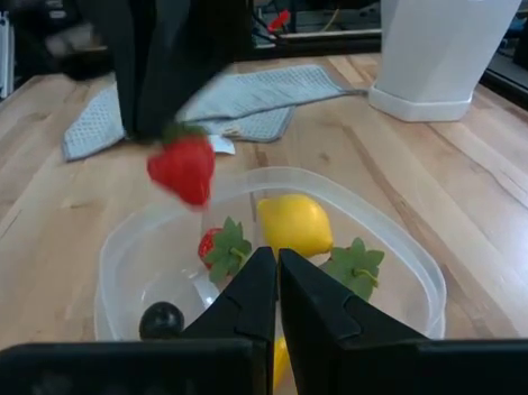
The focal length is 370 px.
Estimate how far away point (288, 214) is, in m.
0.239
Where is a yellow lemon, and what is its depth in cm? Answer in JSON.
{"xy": [293, 226], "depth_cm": 23.4}
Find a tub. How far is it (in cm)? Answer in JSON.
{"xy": [153, 254], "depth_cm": 28.1}
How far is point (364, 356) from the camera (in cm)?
4.6
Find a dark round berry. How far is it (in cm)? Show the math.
Location: (163, 321)
Endpoints: (140, 320), (183, 320)
Apparent size = 183 - 140 = 43 px
Real size: about 2.2 cm
Distance from the camera = focal length * real size / apparent size = 370 * 2.2 / 43 = 18.9 cm
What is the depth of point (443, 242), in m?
0.280
